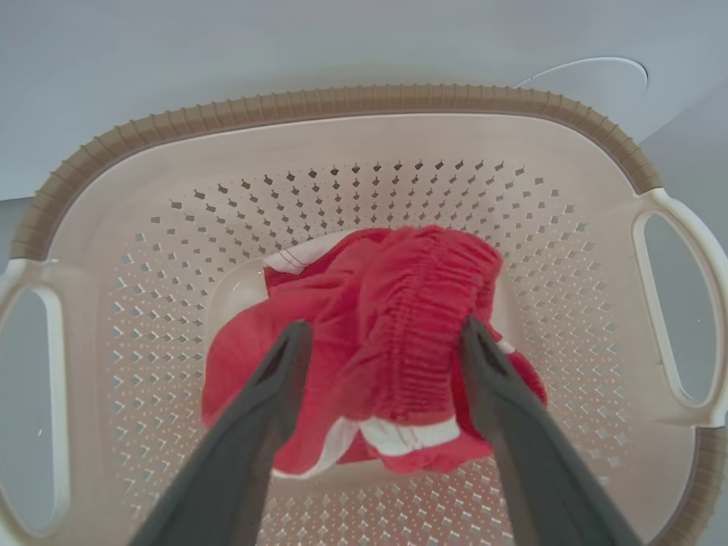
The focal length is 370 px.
Q1. Is the point at <83, 76> at less than 11 inches from the camera? (yes/no)
A1. Yes.

Q2. How far apart, point to point, are the point at <553, 29> and the point at <619, 221>? Use a full sentence.
A2. The distance of the point at <553, 29> from the point at <619, 221> is about 4.8 inches.

Q3. Where along the depth axis is the point at <275, 61>, counting from the camera? Use a full sentence.
A3. The point at <275, 61> has a depth from the camera of 8.0 inches.

Q4. distance from camera to the point at <619, 221>? Use a full sentence.
A4. The camera is separated from the point at <619, 221> by 6.2 inches.

Q5. For this image, determine the depth of the point at <613, 268>. Use a full sentence.
A5. From the viewpoint of this photo, the point at <613, 268> is 6.3 inches away.

